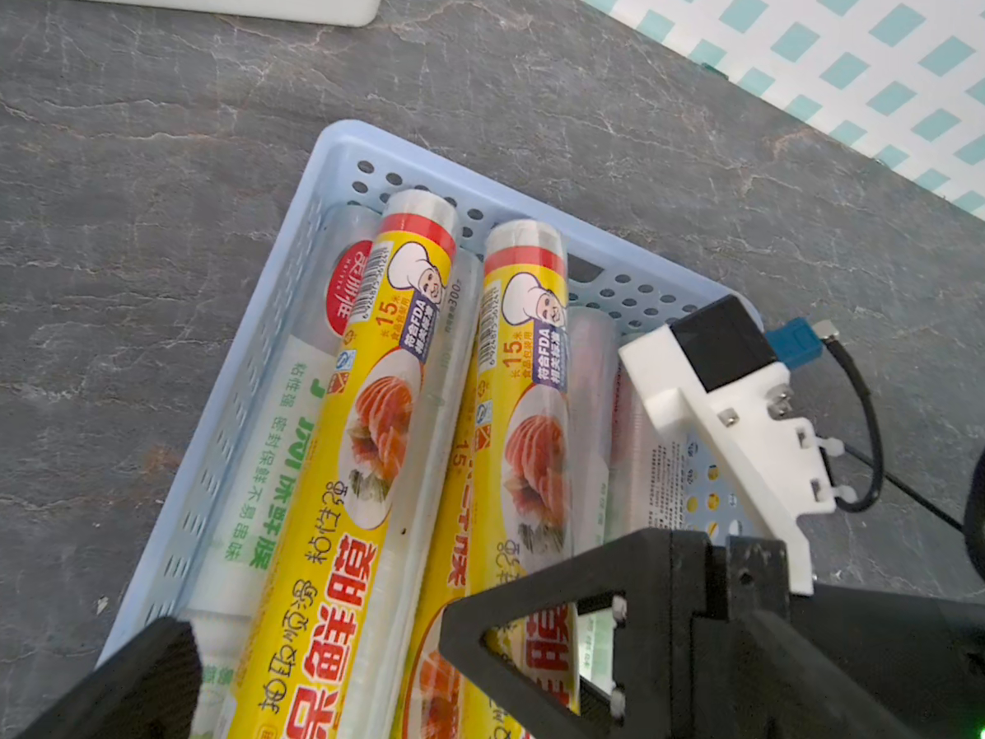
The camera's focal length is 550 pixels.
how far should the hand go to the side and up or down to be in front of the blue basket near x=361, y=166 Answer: 1.8 in to the left; 1.4 in up
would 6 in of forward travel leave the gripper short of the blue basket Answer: yep
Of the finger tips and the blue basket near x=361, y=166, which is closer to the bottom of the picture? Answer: the finger tips
